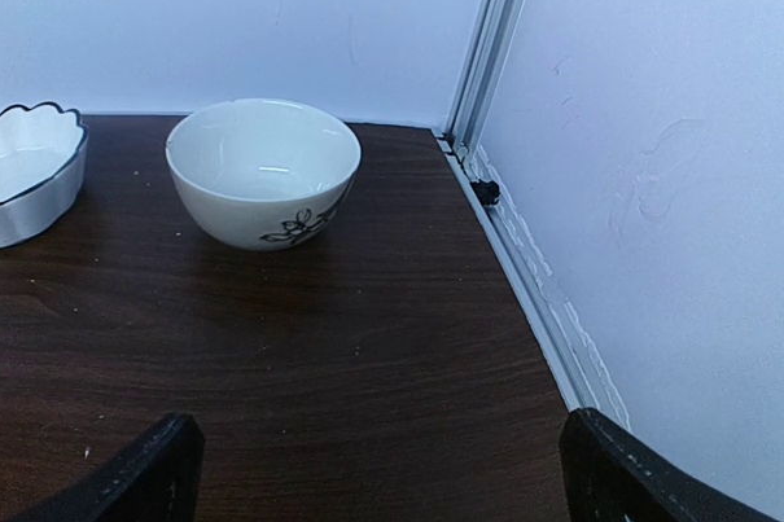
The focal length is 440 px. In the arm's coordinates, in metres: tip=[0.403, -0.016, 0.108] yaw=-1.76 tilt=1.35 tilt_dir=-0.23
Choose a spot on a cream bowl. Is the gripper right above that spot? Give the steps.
Cream bowl: at (263, 167)
Going straight down, the gripper lands: below the image
Error right in the image ~ -0.070 m
Error up in the image ~ 0.219 m
Image right, in the arm's axes = (cos(yaw), sin(yaw)) = (cos(-1.76), sin(-1.76)) = (-0.188, -0.982)
Image up, in the arm's axes = (-sin(yaw), cos(yaw)) = (0.982, -0.188)
Move = error right * image right + error up * image up = -0.070 * (-0.188, -0.982) + 0.219 * (0.982, -0.188) = (0.228, 0.028) m
New position = tip + move = (0.403, -0.016) + (0.228, 0.028) = (0.631, 0.012) m
Length of the move = sqrt(0.228**2 + 0.028**2) = 0.230 m
Lined up (within 0.02 m)? 0.230 >= 0.02, so no
